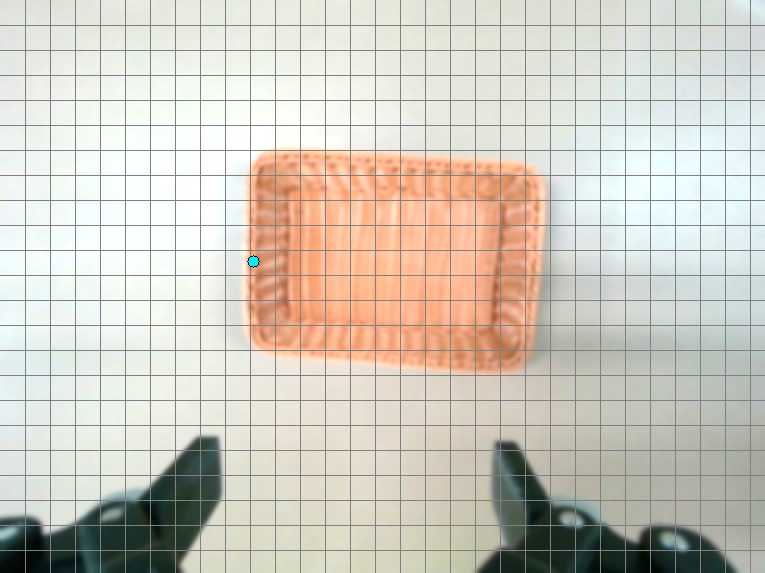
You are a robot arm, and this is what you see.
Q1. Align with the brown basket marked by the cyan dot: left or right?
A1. left

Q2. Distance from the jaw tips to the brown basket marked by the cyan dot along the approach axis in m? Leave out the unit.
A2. 0.399

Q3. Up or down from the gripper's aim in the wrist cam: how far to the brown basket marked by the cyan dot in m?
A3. up: 0.063

